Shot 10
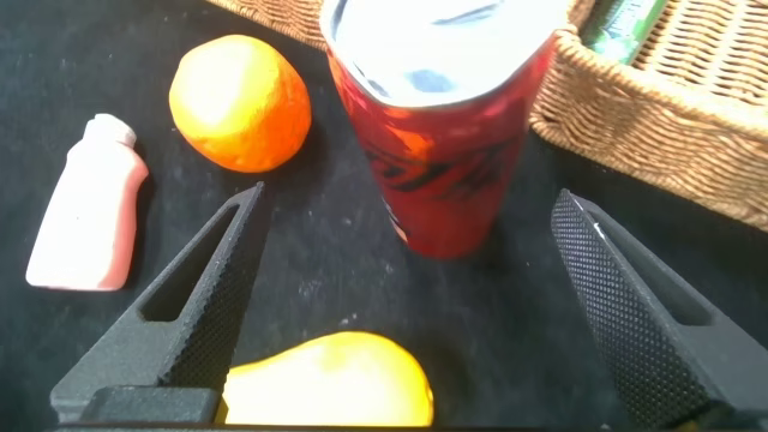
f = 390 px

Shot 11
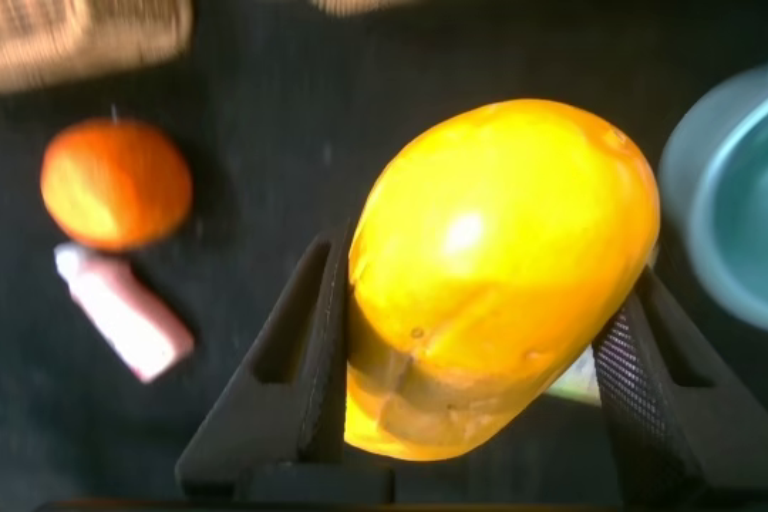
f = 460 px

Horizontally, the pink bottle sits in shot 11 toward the left.
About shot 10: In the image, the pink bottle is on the left.
